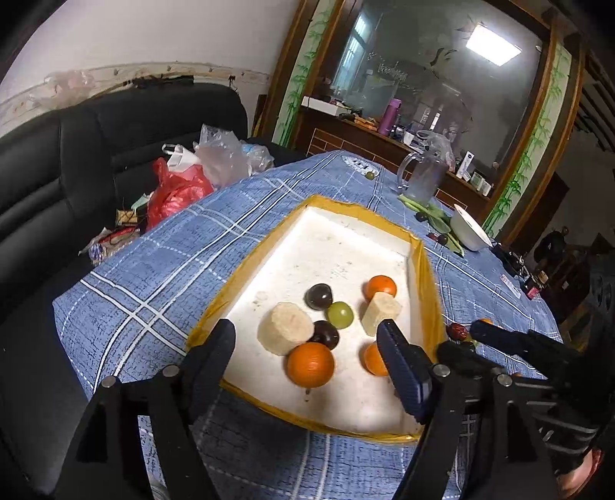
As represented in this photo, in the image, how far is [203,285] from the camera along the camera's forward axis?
198mm

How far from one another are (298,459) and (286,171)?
44.7 cm

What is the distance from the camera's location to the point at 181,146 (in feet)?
2.58

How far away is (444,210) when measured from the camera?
2.120 ft

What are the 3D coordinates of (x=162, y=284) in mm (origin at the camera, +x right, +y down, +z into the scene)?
(-123, 22, 175)

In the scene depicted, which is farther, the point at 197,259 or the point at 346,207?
the point at 346,207

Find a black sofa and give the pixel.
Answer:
(57, 161)

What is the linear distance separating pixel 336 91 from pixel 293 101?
296 millimetres

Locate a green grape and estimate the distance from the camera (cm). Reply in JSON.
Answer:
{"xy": [339, 315], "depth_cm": 21.1}

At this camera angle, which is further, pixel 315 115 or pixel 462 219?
pixel 315 115

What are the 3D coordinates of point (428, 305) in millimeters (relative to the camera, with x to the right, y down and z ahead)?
(138, 53, 238)

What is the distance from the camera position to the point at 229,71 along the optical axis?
1.06 meters

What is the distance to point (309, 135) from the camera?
127.1 centimetres

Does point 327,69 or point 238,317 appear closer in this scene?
point 238,317

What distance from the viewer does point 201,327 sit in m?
0.14

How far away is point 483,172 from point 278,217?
1.43 metres

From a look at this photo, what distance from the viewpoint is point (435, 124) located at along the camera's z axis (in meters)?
1.05

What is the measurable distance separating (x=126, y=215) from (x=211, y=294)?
26.55 inches

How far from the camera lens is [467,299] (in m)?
0.34
